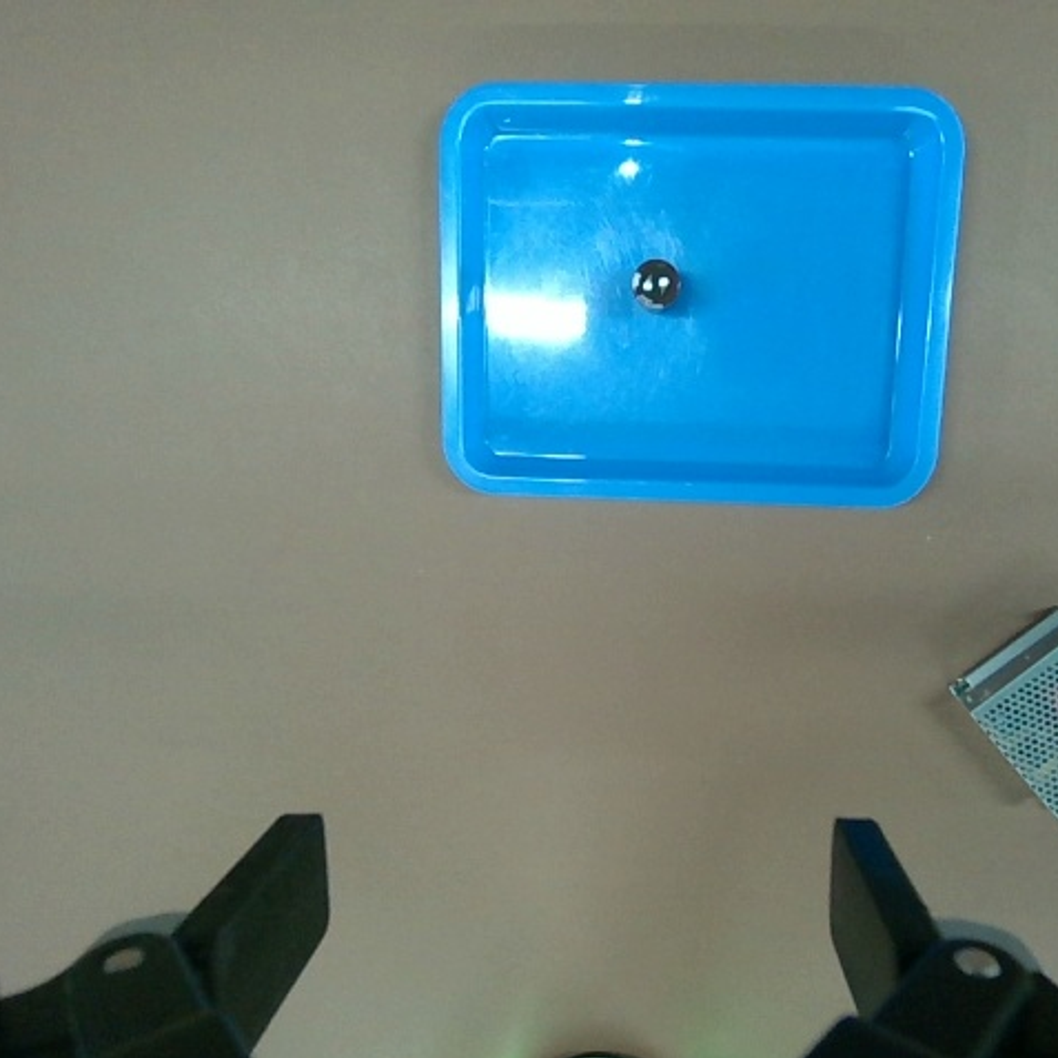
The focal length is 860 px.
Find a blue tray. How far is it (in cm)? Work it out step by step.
Position in the image: (799, 205)
Edge pixels: (441, 282), (947, 299)
Apparent size = sqrt((947 - 441)^2 + (299 - 282)^2) = 506 px
Physical size: about 33.0 cm
Distance from the camera = focal length * physical size / apparent size = 860 * 33.0 / 506 = 56.1 cm
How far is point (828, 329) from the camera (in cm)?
58.6
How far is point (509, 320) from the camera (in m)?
0.594
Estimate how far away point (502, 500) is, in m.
0.620
